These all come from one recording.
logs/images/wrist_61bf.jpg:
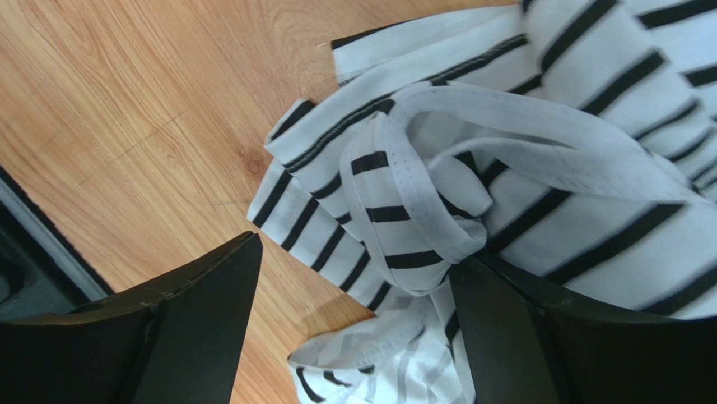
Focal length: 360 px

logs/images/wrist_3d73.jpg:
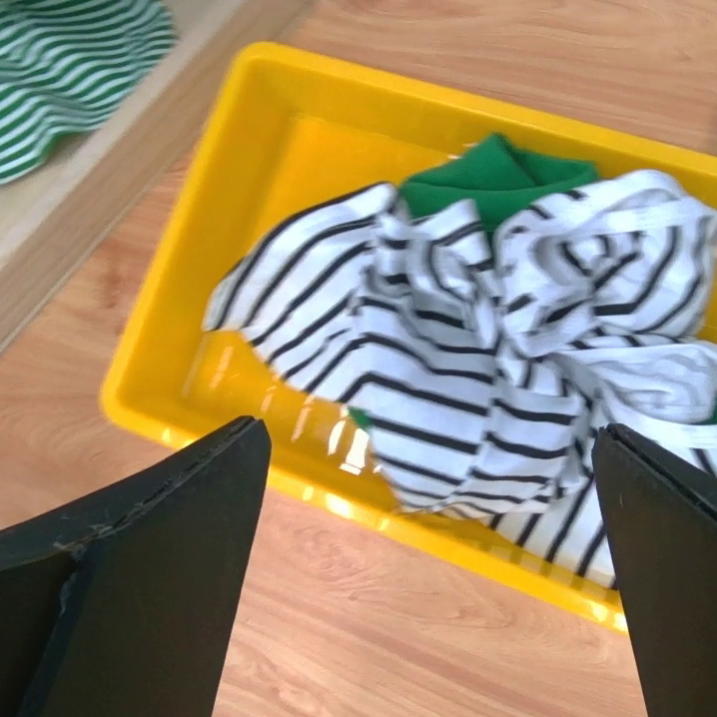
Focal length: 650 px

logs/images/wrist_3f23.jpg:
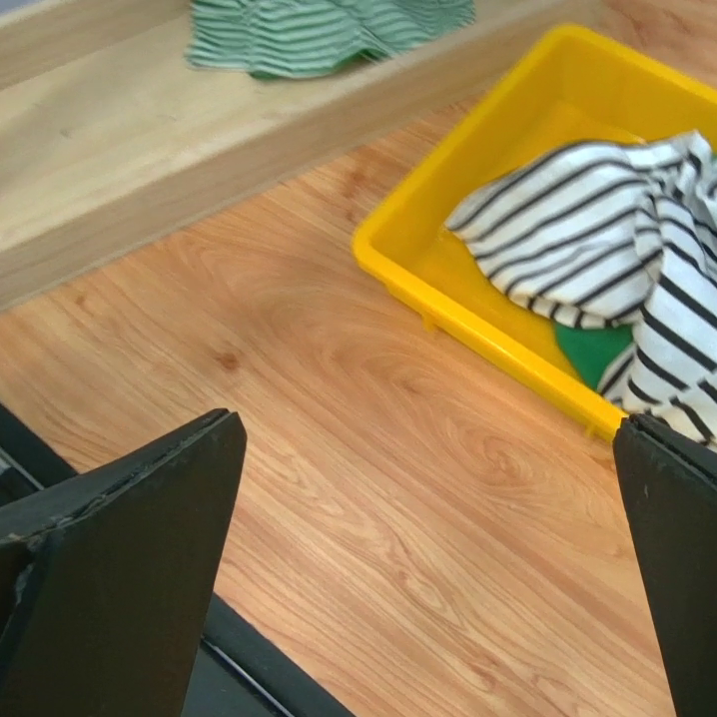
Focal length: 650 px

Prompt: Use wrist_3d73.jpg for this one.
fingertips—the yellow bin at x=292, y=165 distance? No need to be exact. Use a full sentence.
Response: The separation between the fingertips and the yellow bin at x=292, y=165 measures 343 mm.

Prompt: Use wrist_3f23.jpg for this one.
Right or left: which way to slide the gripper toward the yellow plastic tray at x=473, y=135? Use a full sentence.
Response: The lateral correction needed for the yellow plastic tray at x=473, y=135 is to the right.

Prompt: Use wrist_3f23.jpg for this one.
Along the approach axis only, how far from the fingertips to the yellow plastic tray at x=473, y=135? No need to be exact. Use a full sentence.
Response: Measured along the approach axis, the fingertips are short of the yellow plastic tray at x=473, y=135 by 315 mm.

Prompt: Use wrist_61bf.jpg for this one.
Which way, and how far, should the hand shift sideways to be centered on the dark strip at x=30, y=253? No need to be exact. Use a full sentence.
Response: Seen from the wrist camera, the dark strip at x=30, y=253 is offset from the fingertips by 181 mm to the left.

